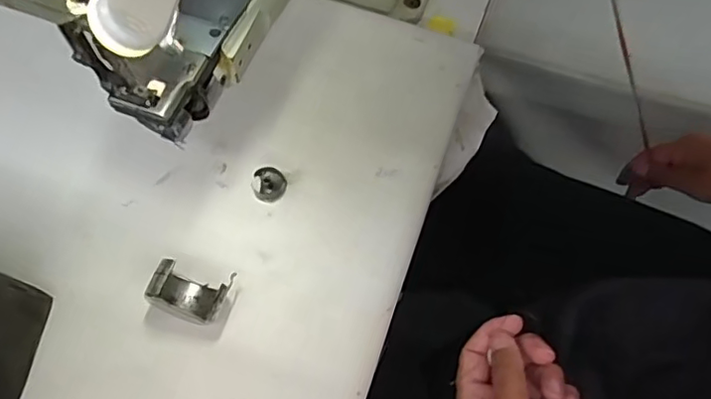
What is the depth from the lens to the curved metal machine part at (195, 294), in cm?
38.3
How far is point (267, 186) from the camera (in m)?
0.43
